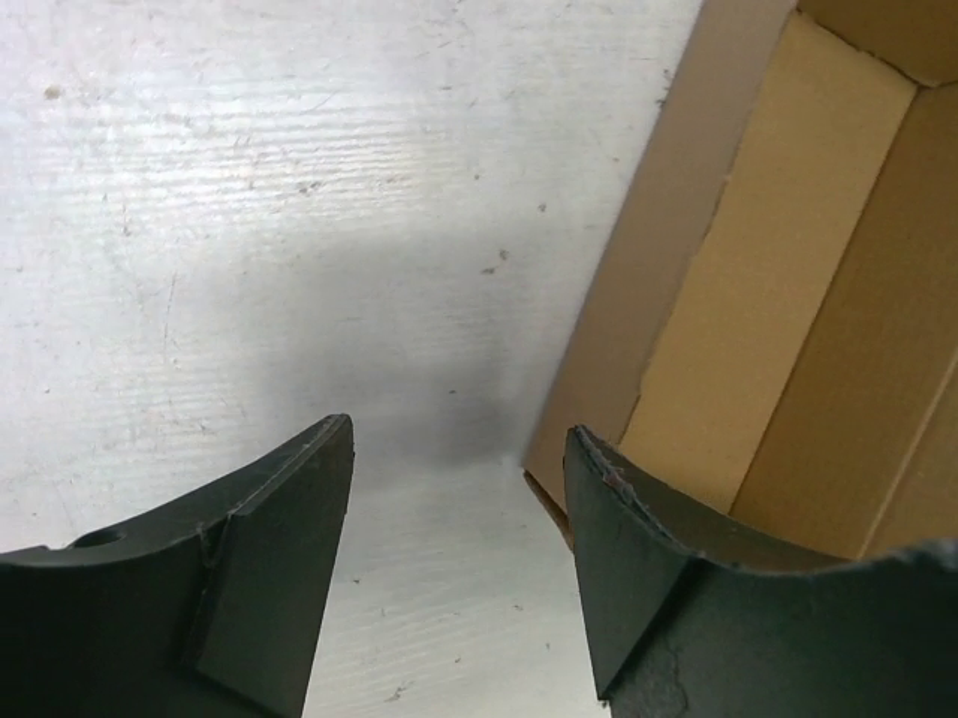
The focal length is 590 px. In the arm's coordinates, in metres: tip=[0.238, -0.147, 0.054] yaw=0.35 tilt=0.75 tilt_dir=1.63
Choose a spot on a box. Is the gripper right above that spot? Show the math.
Box: at (797, 385)
Going straight down, the gripper lands at: (429, 397)
Offset right in the picture ≈ 0.136 m
Offset up in the picture ≈ -0.001 m
Picture right, in the arm's axes = (cos(yaw), sin(yaw)) = (cos(0.35), sin(0.35)) = (0.939, 0.343)
Picture up, in the arm's axes = (-sin(yaw), cos(yaw)) = (-0.343, 0.939)
Move = offset right × picture right + offset up × picture up = 0.136 × (0.939, 0.343) + (-0.001) × (-0.343, 0.939) = (0.128, 0.046) m
Target = tip + move = (0.238, -0.147) + (0.128, 0.046) = (0.366, -0.101) m
Length of the move = √(0.128² + 0.046²) = 0.136 m
Lined up (within 0.02 m)? 0.136 ≥ 0.02, so no
